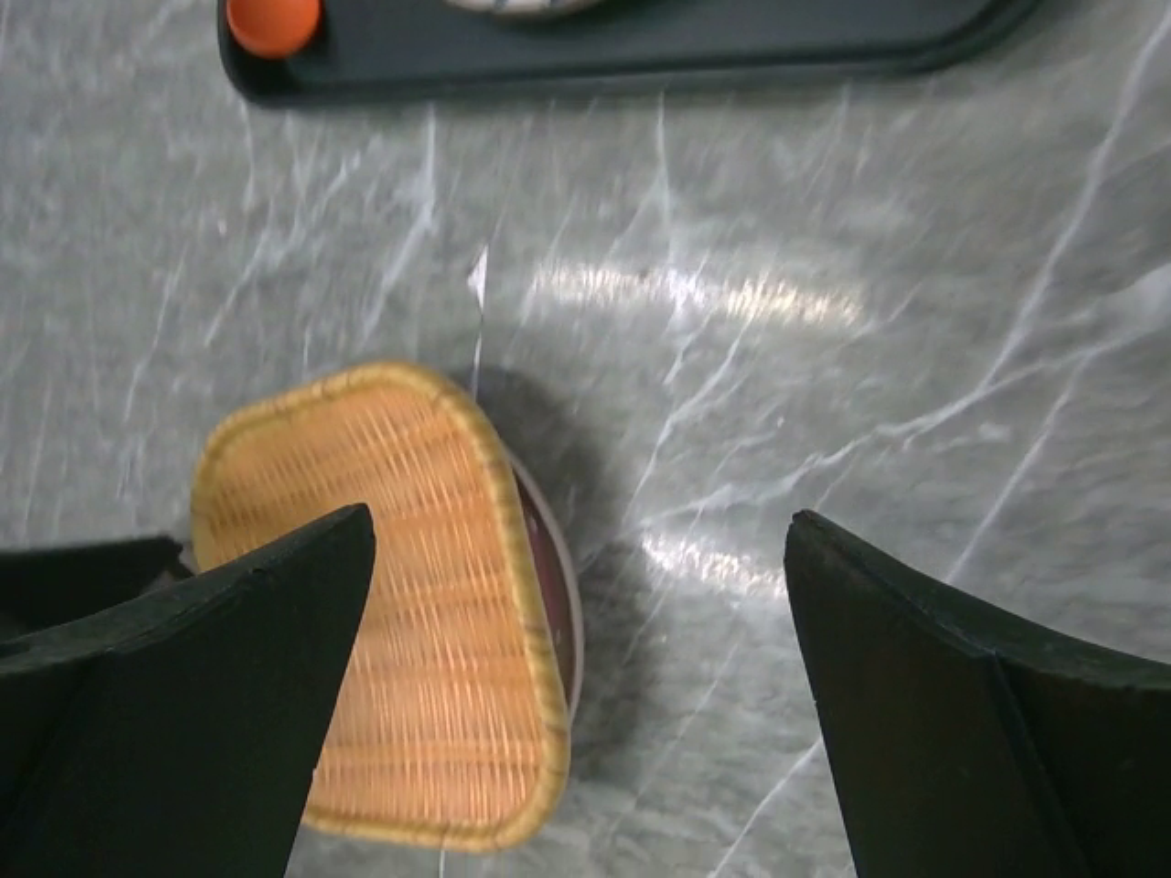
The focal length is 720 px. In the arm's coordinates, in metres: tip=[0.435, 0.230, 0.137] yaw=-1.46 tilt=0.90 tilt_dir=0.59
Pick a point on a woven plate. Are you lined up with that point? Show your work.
Woven plate: at (445, 754)
Spot straight below the gripper: (763, 456)
Gap right in the picture ≈ -0.120 m
Gap up in the picture ≈ -0.128 m
Picture right, in the arm's axes = (cos(yaw), sin(yaw)) = (cos(-1.46), sin(-1.46)) = (0.111, -0.994)
Picture up, in the arm's axes = (-sin(yaw), cos(yaw)) = (0.994, 0.111)
Move = gap right × picture right + gap up × picture up = -0.120 × (0.111, -0.994) + (-0.128) × (0.994, 0.111) = (-0.141, 0.105) m
Goal = tip + move = (0.435, 0.230) + (-0.141, 0.105) = (0.294, 0.335) m
Length of the move = √((-0.141)² + 0.105²) = 0.176 m
Lined up (within 0.02 m)? 0.176 ≥ 0.02, so no
